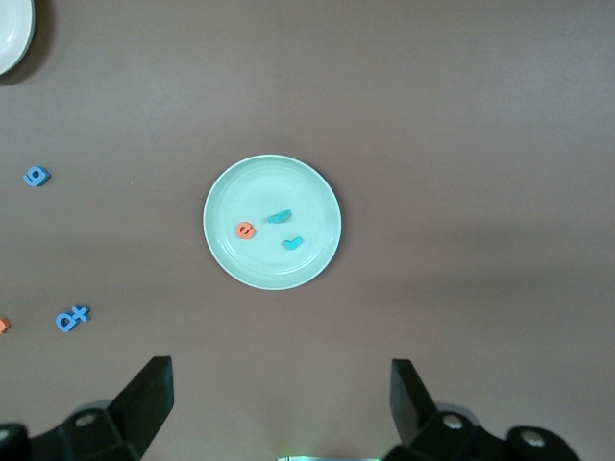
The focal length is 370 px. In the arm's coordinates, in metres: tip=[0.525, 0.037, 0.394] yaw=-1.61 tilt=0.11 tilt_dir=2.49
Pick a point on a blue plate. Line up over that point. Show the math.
Blue plate: at (286, 252)
Where the gripper would land: (316, 218)
Error right in the picture ≈ -0.046 m
Error up in the picture ≈ -0.052 m
Picture right, in the arm's axes = (cos(yaw), sin(yaw)) = (cos(-1.61), sin(-1.61)) = (-0.039, -0.999)
Picture up, in the arm's axes = (-sin(yaw), cos(yaw)) = (0.999, -0.039)
Move = error right × picture right + error up × picture up = -0.046 × (-0.039, -0.999) + (-0.052) × (0.999, -0.039) = (-0.050, 0.048) m
Goal = tip + move = (0.525, 0.037) + (-0.050, 0.048) = (0.475, 0.085) m
Length of the move = √((-0.050)² + 0.048²) = 0.069 m
Lined up before moving (within 0.02 m)? 0.069 ≥ 0.02, so no
